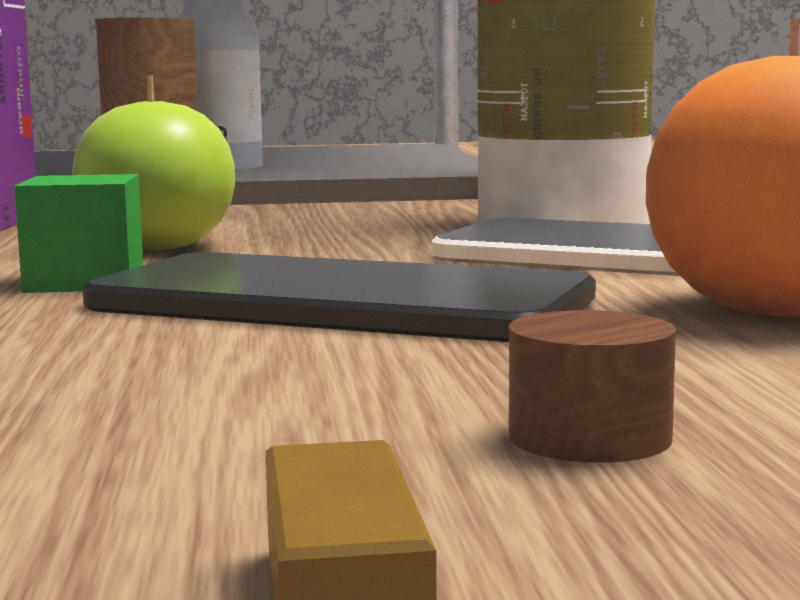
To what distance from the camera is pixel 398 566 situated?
0.150 meters

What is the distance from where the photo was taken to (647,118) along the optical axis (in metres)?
0.533

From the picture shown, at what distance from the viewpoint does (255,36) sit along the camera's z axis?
0.722m

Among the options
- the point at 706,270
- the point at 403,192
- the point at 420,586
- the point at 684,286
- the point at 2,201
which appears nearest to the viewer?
the point at 420,586

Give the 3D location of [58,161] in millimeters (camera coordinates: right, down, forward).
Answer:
(-216, -88, 793)

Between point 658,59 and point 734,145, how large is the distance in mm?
3543

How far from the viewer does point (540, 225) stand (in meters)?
0.496

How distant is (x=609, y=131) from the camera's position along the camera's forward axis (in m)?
0.518

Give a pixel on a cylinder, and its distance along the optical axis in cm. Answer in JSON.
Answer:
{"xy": [591, 385], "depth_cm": 23.0}

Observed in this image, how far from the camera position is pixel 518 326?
0.245m

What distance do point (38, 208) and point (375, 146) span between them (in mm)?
504

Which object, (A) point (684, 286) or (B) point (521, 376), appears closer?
(B) point (521, 376)

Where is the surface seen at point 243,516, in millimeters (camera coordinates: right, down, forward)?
(-26, 36, 207)

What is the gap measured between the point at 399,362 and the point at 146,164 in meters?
0.193

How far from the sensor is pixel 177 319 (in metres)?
0.365

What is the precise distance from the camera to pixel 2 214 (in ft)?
1.837

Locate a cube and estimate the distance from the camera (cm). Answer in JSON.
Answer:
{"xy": [76, 229], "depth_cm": 40.7}

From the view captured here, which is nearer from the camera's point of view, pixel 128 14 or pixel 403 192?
pixel 403 192

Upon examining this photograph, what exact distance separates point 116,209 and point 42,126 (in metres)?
4.455
